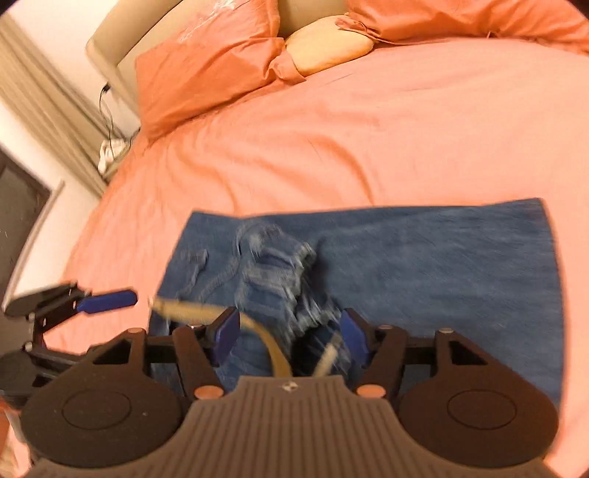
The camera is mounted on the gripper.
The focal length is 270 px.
1. Looking at this photo, is point <156, 210> or point <275, 207> farther from where the picture was taken?
a. point <275, 207> b. point <156, 210>
b. point <156, 210>
2. Tell which is farther away: point <413, 46> or point <440, 361>.
a. point <440, 361> b. point <413, 46>
b. point <413, 46>
3. How much is the distance from point <194, 367> to point <275, 207>?
a. 12 inches b. 7 inches
a. 12 inches
4. How far away does point <71, 189> sit from the point where this was shot?
a. 55 inches b. 14 inches c. 28 inches
a. 55 inches
5. Point <503, 157> — depth?
a. 9 inches b. 17 inches c. 5 inches
a. 9 inches
6. Does the gap between the lens and point <194, 367> exceed 6 inches?
a. Yes b. No
b. No
